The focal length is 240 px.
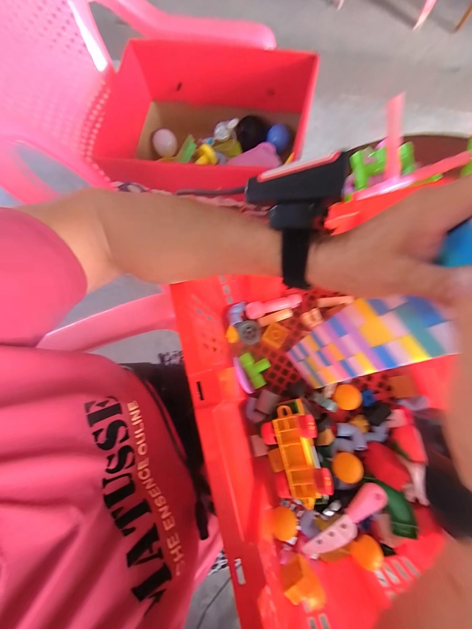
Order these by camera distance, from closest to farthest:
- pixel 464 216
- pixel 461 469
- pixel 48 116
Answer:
pixel 461 469 → pixel 464 216 → pixel 48 116

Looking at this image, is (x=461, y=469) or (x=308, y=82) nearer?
(x=461, y=469)

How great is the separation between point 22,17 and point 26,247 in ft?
1.673

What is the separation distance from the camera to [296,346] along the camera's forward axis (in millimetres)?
339

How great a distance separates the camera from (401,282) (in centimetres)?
14.5

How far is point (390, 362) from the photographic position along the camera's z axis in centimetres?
20.8

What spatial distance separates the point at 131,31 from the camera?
22.07 inches

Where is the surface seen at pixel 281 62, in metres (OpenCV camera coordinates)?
(0.094, -0.488, 0.511)

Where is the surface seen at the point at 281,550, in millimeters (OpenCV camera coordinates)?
(64, 327, 295)

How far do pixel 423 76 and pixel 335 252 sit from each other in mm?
1760

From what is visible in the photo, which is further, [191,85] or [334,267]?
[191,85]

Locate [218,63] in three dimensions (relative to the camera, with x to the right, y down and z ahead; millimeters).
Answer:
(-30, -494, 529)

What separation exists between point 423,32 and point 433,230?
1873mm

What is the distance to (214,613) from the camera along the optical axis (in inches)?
24.46

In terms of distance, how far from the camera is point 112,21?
1.793 ft

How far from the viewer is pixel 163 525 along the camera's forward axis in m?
0.203

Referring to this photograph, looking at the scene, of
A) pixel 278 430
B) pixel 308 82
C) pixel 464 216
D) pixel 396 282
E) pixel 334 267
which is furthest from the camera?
pixel 308 82

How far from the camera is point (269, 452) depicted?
33.0 centimetres

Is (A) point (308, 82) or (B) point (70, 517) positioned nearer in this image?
(B) point (70, 517)

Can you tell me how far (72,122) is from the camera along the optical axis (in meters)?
0.516

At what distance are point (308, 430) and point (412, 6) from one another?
2.149 m

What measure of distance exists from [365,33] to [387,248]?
5.955 ft

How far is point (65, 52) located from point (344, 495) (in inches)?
34.18
